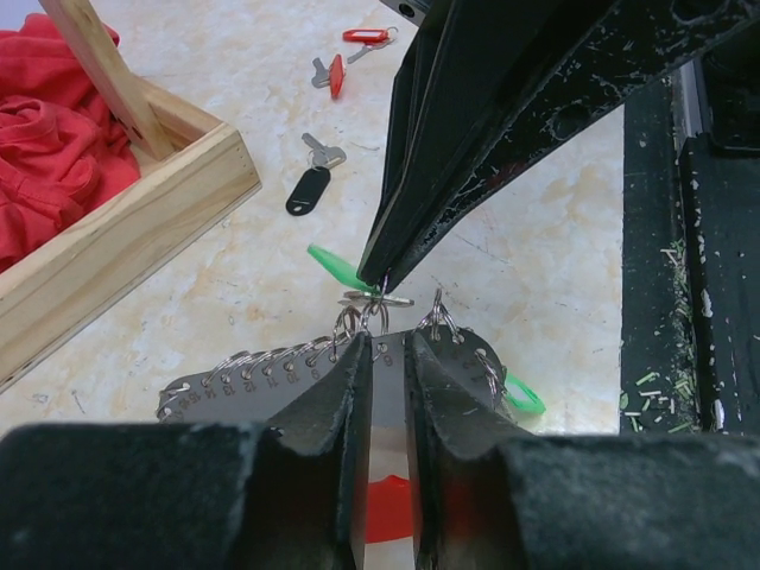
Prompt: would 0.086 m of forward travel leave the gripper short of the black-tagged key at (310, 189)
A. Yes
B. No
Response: A

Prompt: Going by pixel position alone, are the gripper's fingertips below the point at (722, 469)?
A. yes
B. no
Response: B

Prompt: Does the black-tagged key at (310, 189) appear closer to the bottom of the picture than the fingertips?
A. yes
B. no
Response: B

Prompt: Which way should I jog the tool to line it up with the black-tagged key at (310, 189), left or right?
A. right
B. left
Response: B

